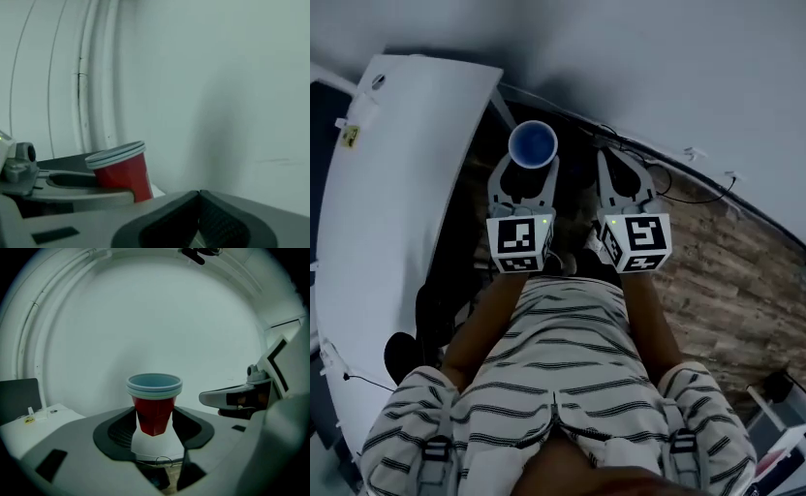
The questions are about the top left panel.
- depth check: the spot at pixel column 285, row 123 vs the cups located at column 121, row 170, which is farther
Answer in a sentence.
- The spot at pixel column 285, row 123 sits farther back.
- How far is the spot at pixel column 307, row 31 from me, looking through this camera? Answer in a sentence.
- The spot at pixel column 307, row 31 sits about 15.8 centimeters away.
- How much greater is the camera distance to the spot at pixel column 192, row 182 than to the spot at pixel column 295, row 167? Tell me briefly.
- 41.4 centimeters, approximately.
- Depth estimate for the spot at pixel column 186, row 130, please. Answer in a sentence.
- That's 63.0 centimeters.
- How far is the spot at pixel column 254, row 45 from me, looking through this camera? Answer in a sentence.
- The spot at pixel column 254, row 45 sits about 30.2 centimeters away.
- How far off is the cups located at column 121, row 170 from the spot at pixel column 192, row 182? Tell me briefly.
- Roughly 58.2 centimeters.
